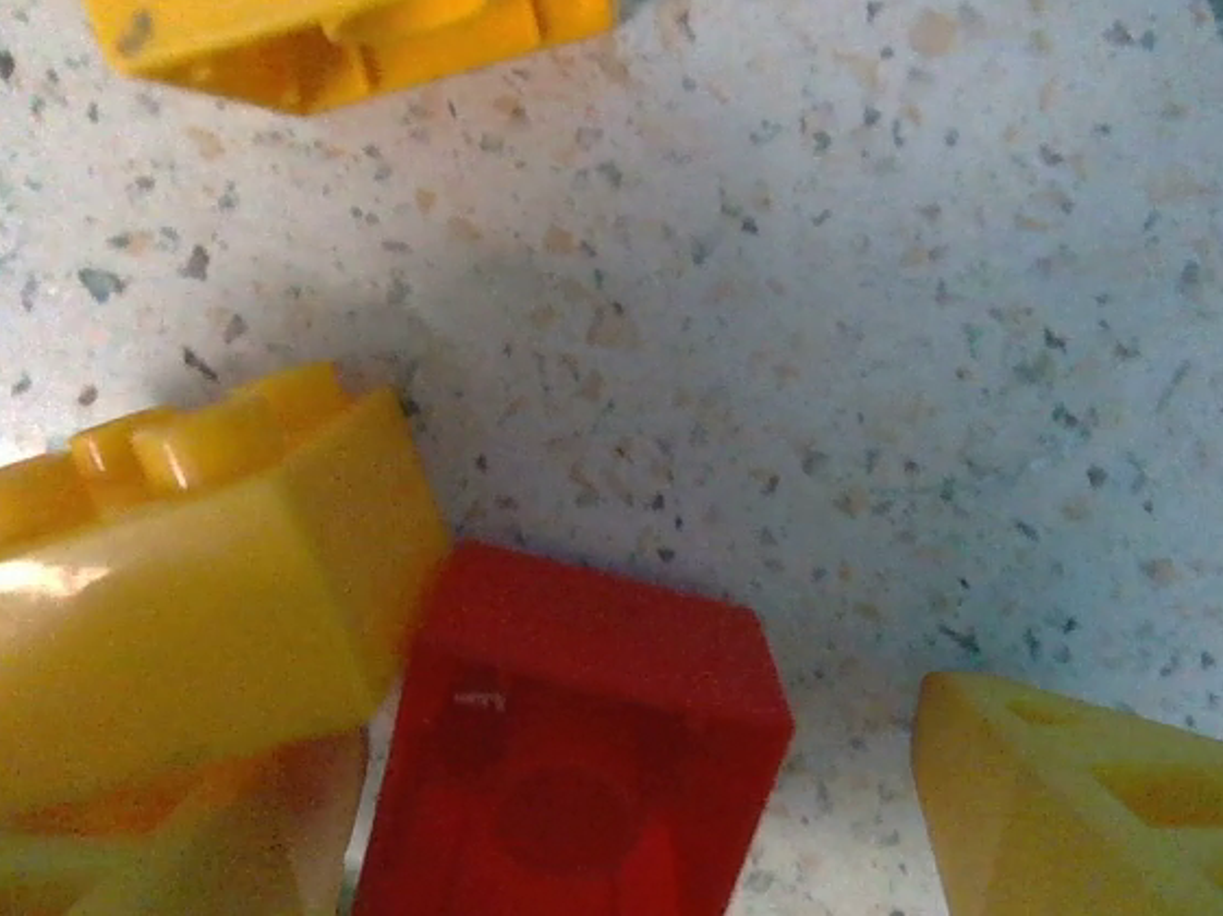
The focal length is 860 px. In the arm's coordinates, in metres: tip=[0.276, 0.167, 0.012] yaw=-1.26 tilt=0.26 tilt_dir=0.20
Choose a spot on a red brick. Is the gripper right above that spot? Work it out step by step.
Red brick: pixel (567, 742)
Where the gripper would land: (637, 718)
Gap right in the picture ≈ -0.006 m
Gap up in the picture ≈ 0.010 m (measured parallel to the ground, though from here the point appears below the landing spot)
Picture right, in the arm's axes = (cos(yaw), sin(yaw)) = (cos(-1.26), sin(-1.26)) = (0.306, -0.952)
Picture up, in the arm's axes = (-sin(yaw), cos(yaw)) = (0.952, 0.306)
Move = gap right · picture right + gap up · picture up = -0.006 · (0.306, -0.952) + 0.010 · (0.952, 0.306) = (0.008, 0.009) m
New position = tip + move = (0.276, 0.167) + (0.008, 0.009) = (0.284, 0.176) m
Length of the move = √(0.008² + 0.009²) = 0.012 m
Lined up (within 0.02 m)? 0.012 < 0.02, so yes
